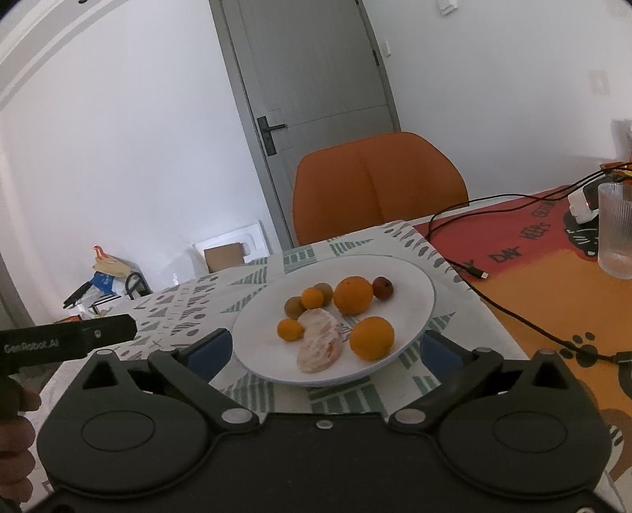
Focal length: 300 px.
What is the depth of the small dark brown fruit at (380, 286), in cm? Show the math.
Physical size ≈ 2.7 cm
Edges: (374, 280), (391, 297)
Size in pixels = √((391 - 374)² + (297 - 280)²) = 24 px
Distance = focal length · physical size / size in pixels = 300 · 2.7 / 24 = 33.8 cm
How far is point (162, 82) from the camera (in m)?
1.363
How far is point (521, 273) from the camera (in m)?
0.310
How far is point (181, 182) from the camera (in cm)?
161.7
